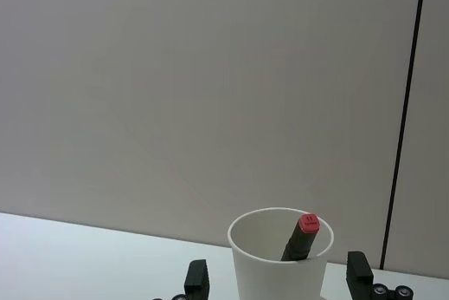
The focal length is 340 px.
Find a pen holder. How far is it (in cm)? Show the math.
Position in the image: (278, 290)
Endpoints: (236, 276), (324, 267)
Size in the image = √((324 − 236)² + (276 − 267)²) = 88 px
Real size ≈ 7.0 cm
Distance from the camera = focal length × real size ÷ size in the image = 340 × 7.0 ÷ 88 = 27.0 cm
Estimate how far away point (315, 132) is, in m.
0.38
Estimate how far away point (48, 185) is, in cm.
51.1
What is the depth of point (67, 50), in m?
0.42
